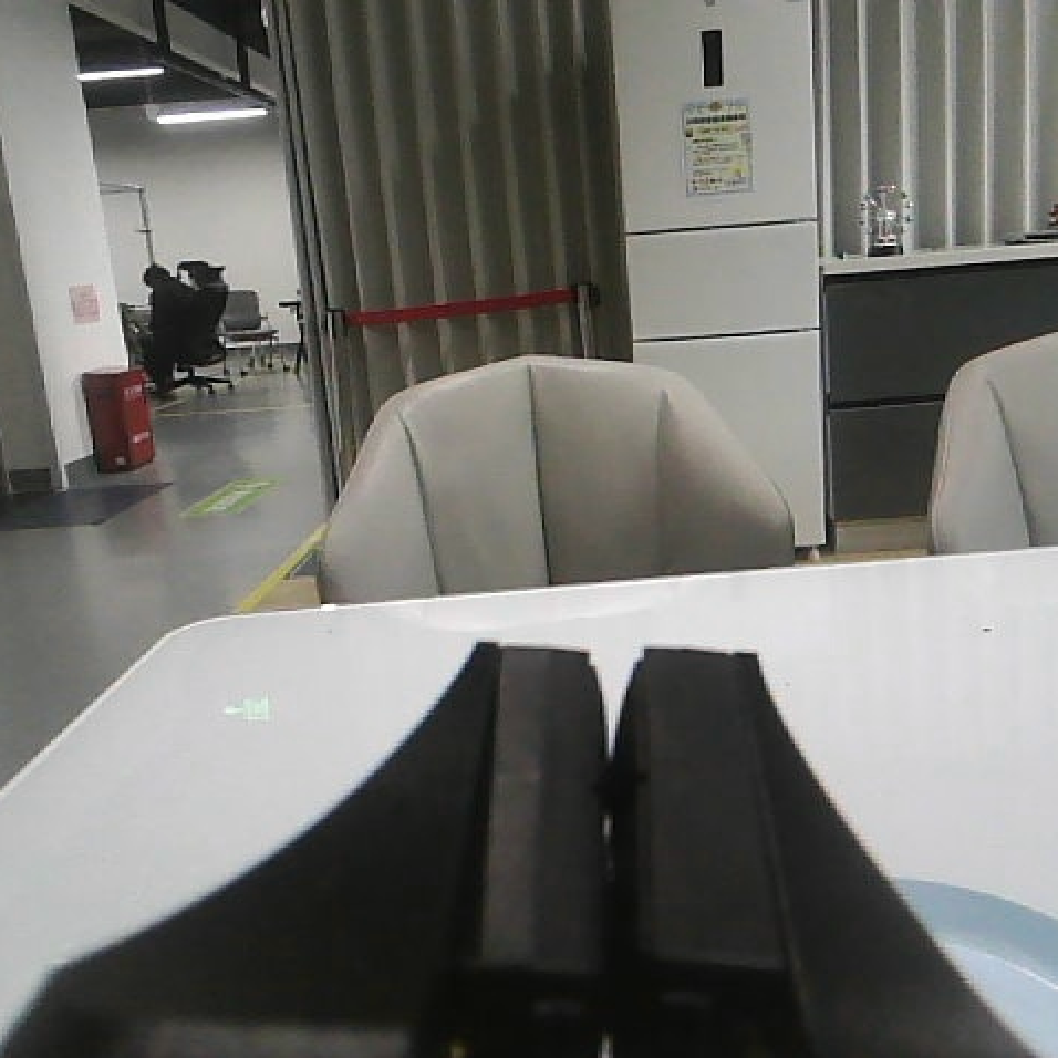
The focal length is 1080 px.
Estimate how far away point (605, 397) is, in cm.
121.5
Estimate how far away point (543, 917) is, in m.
0.08
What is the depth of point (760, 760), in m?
0.09
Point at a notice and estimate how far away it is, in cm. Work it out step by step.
Position in the image: (716, 122)
Endpoints: (715, 100), (720, 193)
Apparent span = sqrt((720 - 715)^2 + (193 - 100)^2) = 93 px
True span: about 26.3 cm
Distance from the camera = focal length * true span / apparent span = 1080 * 26.3 / 93 = 305.4 cm
